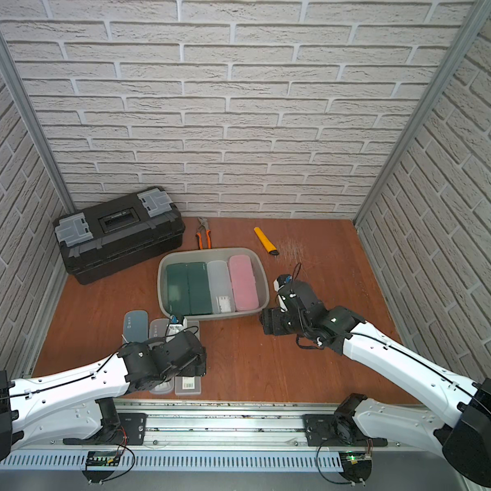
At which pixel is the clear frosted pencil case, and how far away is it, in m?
(220, 294), 0.999 m
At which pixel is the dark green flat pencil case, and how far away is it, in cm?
(199, 295), 97.9 cm
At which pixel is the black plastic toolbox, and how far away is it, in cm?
(99, 243), 93.0 cm
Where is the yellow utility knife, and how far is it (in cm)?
(269, 246), 114.2 cm
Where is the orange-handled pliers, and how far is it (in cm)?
(203, 227), 119.9 cm
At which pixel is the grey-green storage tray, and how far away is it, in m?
(192, 283), 1.010 m
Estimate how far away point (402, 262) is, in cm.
100.1
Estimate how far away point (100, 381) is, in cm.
50.7
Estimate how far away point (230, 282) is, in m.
1.018
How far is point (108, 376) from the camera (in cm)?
51.8
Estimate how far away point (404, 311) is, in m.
0.989
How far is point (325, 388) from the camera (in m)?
0.827
